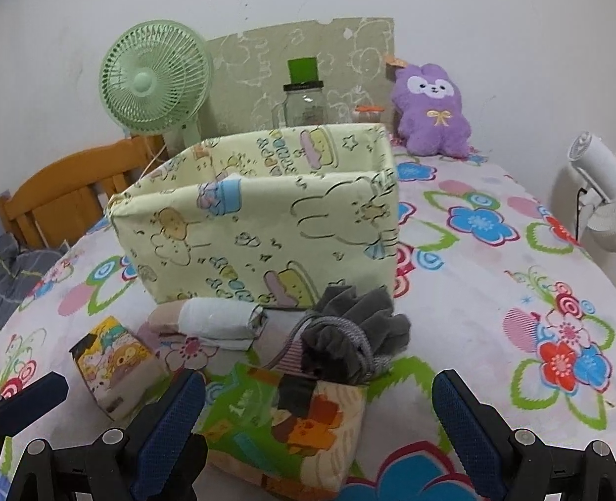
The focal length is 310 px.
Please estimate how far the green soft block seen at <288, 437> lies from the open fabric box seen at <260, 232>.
roughly 11 centimeters
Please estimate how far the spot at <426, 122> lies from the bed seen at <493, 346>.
roughly 43 centimeters
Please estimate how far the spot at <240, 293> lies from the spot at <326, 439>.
roughly 12 centimeters
